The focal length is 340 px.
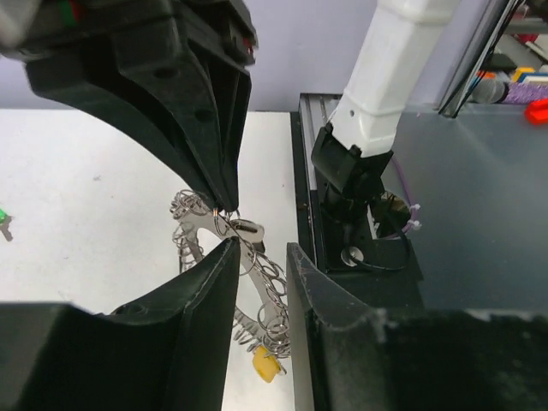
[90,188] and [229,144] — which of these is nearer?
[229,144]

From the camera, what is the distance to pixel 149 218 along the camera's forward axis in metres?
0.490

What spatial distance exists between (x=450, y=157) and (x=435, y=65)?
18.0 centimetres

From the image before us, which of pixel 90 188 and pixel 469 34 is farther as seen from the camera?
pixel 469 34

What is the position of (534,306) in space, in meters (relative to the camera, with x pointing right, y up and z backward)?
(0.334, -0.123, -0.424)

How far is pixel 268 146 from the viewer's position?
1.954 feet

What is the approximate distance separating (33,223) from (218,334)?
1.639 feet

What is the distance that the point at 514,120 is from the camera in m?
0.667

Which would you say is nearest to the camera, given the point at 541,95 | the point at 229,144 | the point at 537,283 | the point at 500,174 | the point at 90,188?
the point at 229,144

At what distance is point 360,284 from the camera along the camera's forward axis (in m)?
0.434

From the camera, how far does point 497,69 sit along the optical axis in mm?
832

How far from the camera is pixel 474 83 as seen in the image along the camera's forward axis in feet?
2.069

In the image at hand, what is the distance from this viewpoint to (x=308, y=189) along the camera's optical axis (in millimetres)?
533

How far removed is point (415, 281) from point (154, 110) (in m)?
0.408

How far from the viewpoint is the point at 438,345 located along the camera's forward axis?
0.032 meters

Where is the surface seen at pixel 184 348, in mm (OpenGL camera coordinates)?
(-17, -27, -65)

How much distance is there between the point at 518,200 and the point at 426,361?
633 millimetres

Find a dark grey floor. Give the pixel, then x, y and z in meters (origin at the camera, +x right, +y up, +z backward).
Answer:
(479, 214), at (0.321, -0.008, -0.515)
